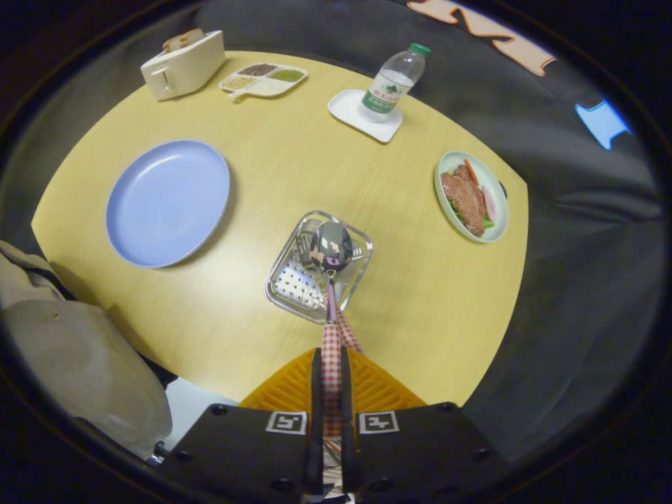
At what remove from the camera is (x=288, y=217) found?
310 mm

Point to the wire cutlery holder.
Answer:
[350,287]

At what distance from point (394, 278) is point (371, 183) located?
0.564ft

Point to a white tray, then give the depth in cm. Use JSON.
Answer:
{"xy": [346, 106], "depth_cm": 35.5}

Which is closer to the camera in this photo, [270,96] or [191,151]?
[191,151]

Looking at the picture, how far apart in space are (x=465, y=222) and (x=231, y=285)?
38.3cm

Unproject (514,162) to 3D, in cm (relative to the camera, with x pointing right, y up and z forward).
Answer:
(48.4, 28.7, 43.5)

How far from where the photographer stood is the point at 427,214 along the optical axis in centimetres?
35.6

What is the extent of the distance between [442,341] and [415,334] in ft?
0.20

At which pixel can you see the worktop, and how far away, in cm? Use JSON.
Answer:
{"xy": [428, 308], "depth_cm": 33.0}

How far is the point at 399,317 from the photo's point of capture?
0.32 m

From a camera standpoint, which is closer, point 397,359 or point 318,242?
point 318,242

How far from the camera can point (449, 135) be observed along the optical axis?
0.41 m

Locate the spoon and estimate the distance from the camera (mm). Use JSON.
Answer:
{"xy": [331, 246], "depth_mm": 188}

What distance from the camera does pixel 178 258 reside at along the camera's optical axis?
242 millimetres

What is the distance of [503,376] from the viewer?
341 millimetres

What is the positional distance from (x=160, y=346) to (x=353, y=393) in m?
0.32

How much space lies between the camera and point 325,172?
332mm

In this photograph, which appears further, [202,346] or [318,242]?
[202,346]

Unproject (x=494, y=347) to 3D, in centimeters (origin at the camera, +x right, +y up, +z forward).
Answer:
(32.8, -22.1, 34.9)

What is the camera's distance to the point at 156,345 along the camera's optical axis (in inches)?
9.31
